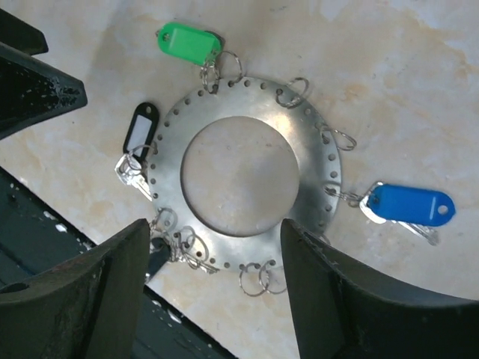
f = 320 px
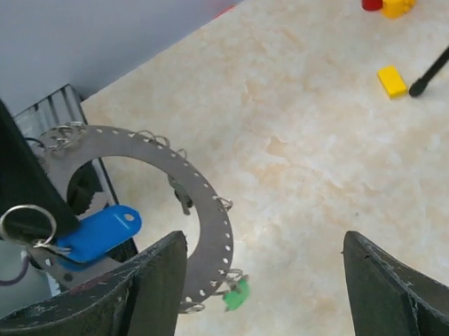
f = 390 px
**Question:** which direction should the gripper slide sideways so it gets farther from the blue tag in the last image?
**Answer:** right

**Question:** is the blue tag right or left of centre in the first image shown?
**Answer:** right

